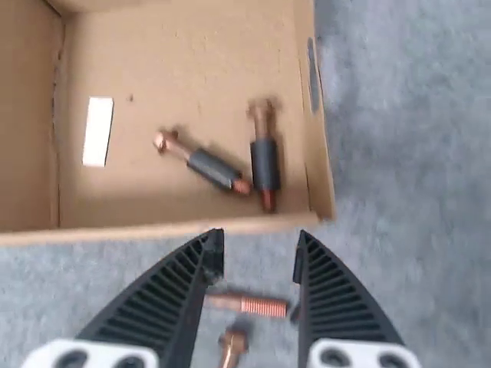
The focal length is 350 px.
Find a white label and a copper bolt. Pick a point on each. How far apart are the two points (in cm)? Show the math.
White label: pixel (100, 113), depth ≈ 25.5 cm
Copper bolt: pixel (232, 340), depth ≈ 21.4 cm
Difference in the image plane ≈ 17.9 cm
Depth difference = 25.5 − 21.4 = 4.1 cm
Total distance = √(difference in the image plane² + depth difference²) = √(17.9² + 4.1²) = 18.4 cm
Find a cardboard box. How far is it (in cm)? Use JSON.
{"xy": [182, 63], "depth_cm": 25.6}
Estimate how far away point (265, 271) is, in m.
0.232
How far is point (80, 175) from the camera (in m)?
0.252
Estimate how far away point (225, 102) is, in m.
0.248
